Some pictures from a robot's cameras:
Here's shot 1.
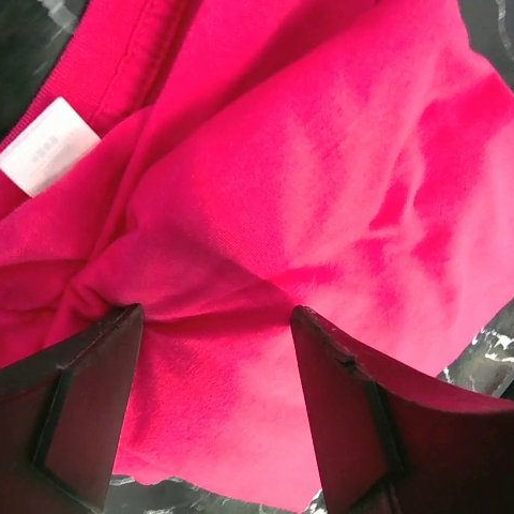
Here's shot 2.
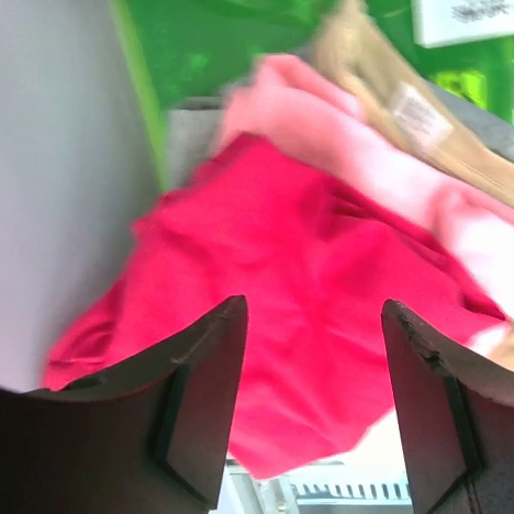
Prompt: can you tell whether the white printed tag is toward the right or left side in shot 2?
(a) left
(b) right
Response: (b)

